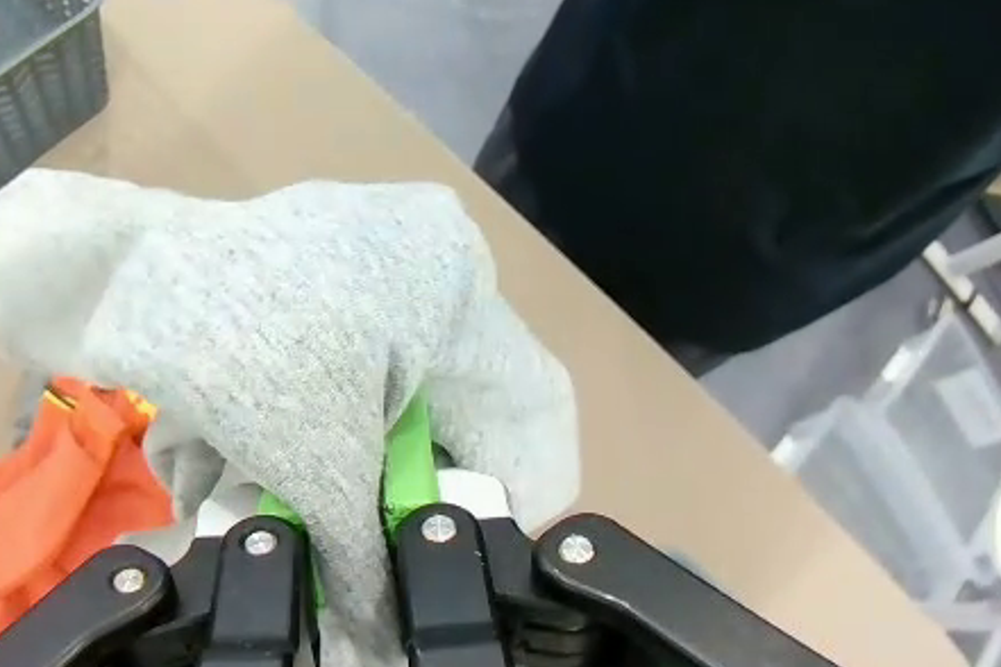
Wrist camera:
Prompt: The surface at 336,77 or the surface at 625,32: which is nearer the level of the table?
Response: the surface at 336,77

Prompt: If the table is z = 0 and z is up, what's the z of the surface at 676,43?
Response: 14.9 cm

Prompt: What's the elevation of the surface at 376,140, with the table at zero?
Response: 0.0 cm

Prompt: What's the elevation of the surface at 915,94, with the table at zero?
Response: 25.8 cm

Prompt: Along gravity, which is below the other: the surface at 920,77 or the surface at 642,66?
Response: the surface at 642,66

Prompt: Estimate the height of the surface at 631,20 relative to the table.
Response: 12.7 cm

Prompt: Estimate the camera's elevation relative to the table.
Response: 53.3 cm

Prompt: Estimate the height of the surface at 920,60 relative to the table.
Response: 27.6 cm

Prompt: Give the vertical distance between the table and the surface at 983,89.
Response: 29.4 cm

